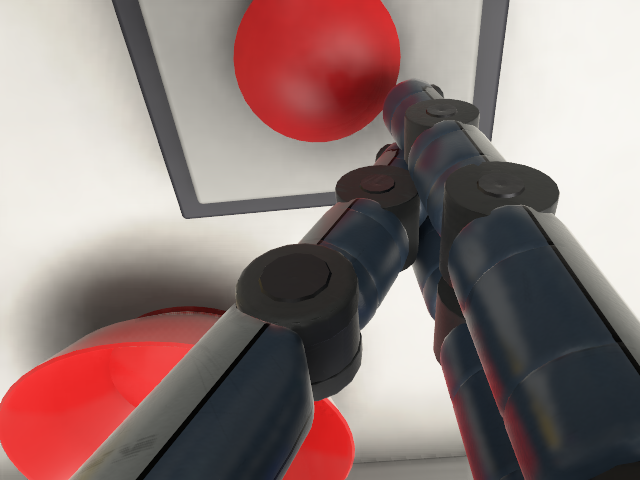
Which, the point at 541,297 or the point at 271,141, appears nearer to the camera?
the point at 541,297

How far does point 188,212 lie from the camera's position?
0.19 metres

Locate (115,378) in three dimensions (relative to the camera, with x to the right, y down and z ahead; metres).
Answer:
(-0.123, 0.084, 0.284)

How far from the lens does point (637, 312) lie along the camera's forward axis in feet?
0.87

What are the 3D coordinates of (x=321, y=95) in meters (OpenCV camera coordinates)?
(0.000, -0.041, 0.132)

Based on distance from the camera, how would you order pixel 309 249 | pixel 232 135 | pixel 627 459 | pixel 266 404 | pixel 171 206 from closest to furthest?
pixel 627 459, pixel 266 404, pixel 309 249, pixel 232 135, pixel 171 206

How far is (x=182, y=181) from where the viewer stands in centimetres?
17.7

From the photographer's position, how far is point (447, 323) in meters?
0.09

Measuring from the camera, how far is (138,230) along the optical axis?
8.93 inches

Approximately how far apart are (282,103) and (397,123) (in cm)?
3.8

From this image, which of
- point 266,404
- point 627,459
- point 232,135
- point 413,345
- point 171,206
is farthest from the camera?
point 413,345

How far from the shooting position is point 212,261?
23.9 centimetres

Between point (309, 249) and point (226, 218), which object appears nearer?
point (309, 249)

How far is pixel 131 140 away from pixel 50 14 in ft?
0.17

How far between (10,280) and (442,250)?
0.24m

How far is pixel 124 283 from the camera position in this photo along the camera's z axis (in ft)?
0.81

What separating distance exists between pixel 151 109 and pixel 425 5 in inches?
3.71

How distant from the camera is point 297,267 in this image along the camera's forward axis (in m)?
0.08

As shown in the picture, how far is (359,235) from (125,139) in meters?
0.15

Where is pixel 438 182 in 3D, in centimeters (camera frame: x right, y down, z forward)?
(2.2, -1.0, 8.6)

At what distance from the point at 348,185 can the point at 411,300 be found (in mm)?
167

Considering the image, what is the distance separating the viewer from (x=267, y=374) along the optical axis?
0.211 ft

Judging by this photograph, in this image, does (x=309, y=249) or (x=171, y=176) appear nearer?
(x=309, y=249)
